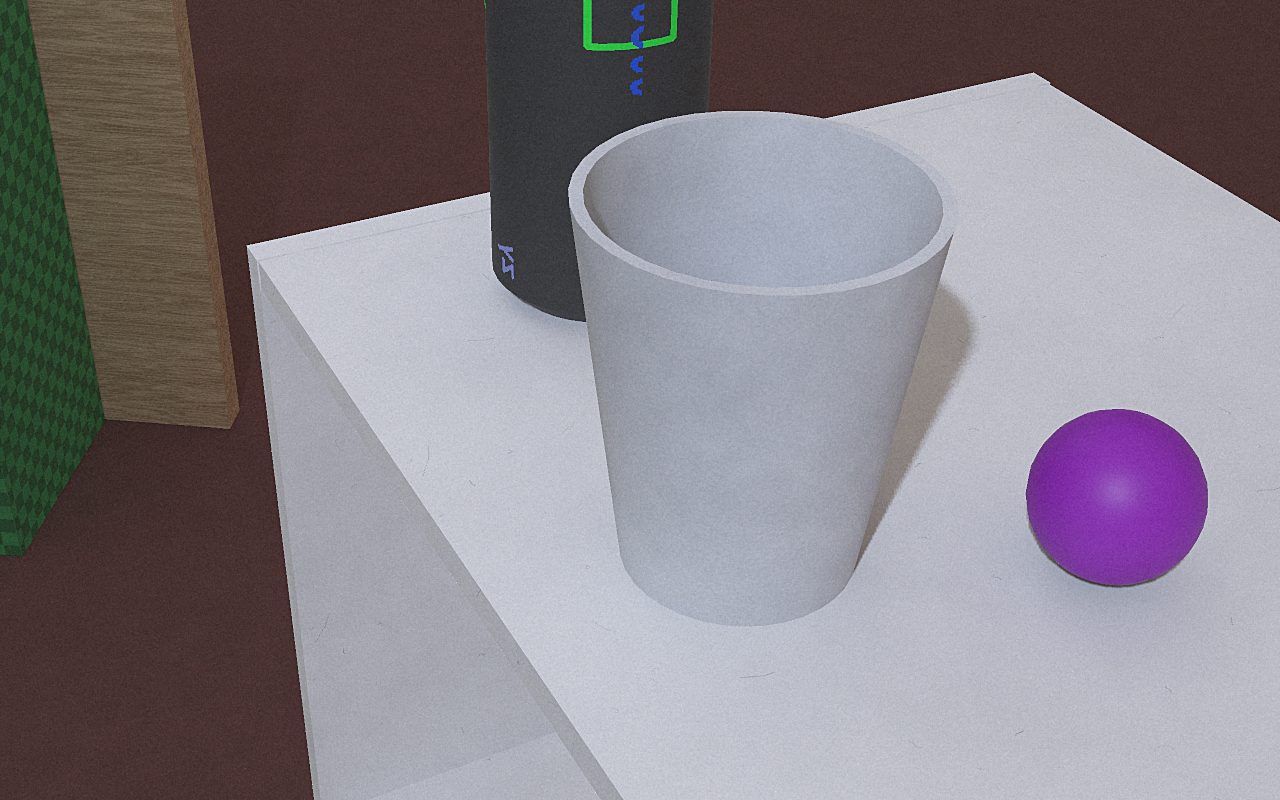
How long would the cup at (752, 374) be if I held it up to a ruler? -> 11.2 centimetres
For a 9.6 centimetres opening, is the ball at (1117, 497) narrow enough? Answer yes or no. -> yes
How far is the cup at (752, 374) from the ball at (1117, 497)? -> 9.4 centimetres
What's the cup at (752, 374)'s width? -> 6.8 centimetres
